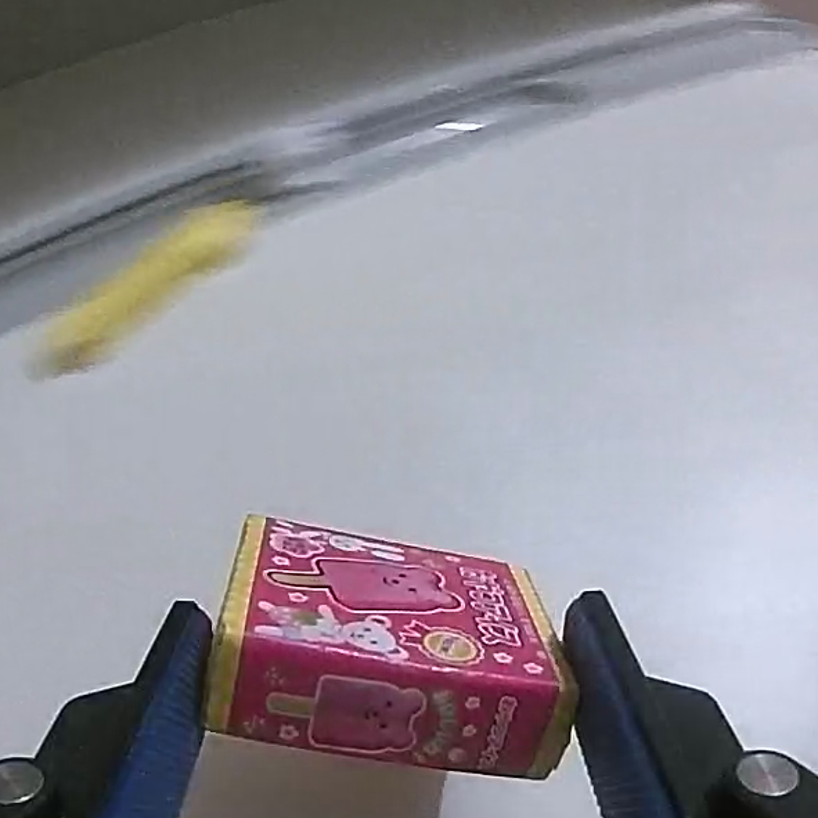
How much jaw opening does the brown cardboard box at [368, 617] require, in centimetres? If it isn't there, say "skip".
skip
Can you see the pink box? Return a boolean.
true
